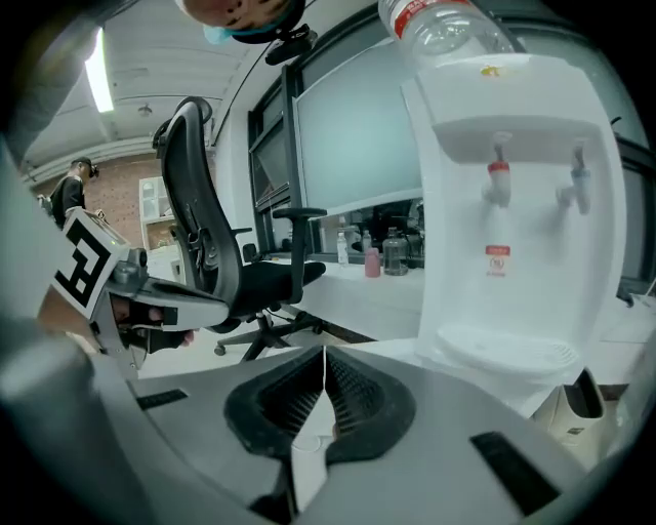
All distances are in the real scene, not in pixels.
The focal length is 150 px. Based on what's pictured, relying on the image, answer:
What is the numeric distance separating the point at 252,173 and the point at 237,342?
78.22 inches

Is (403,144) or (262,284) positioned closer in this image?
(262,284)

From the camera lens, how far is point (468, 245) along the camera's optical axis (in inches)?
6.40

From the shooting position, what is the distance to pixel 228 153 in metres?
1.529

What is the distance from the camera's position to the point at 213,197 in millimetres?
318

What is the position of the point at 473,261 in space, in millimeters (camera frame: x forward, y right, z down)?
(163, 192, -10)

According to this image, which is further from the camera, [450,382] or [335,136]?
[335,136]

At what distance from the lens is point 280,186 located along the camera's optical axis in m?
1.441

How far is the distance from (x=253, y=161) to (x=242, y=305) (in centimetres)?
208.4

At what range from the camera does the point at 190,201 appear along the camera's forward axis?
37.7cm

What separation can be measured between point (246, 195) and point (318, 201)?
1.169 m

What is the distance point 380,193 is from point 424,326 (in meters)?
0.840

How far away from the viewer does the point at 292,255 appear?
1.680ft

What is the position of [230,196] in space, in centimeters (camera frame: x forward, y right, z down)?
(166.8, -125.7, -93.0)

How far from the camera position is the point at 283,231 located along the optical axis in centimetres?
181.1

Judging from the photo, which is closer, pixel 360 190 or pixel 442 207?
pixel 442 207

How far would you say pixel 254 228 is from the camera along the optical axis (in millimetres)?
1852

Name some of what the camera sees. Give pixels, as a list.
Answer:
- dispenser (513, 204)
